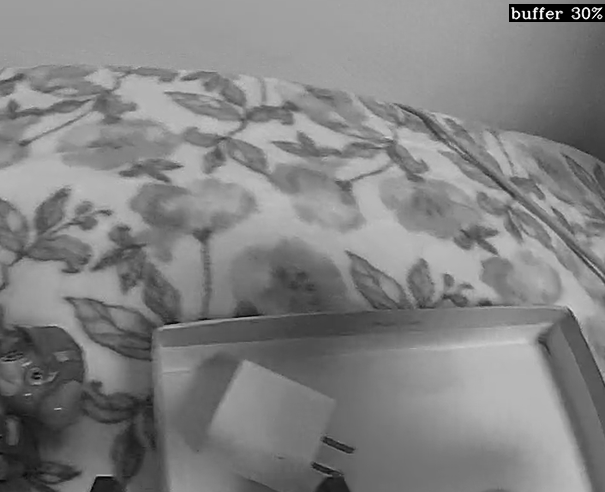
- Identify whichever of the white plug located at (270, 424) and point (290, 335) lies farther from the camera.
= point (290, 335)
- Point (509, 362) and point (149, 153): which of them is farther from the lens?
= point (149, 153)
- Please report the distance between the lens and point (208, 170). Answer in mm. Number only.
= 324
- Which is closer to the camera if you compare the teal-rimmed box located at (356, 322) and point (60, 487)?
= point (60, 487)
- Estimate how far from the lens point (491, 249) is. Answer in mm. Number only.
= 338
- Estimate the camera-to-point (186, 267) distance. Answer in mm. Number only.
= 270
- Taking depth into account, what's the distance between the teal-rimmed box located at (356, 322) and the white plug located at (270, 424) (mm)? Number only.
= 69
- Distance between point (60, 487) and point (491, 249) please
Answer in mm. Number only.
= 291
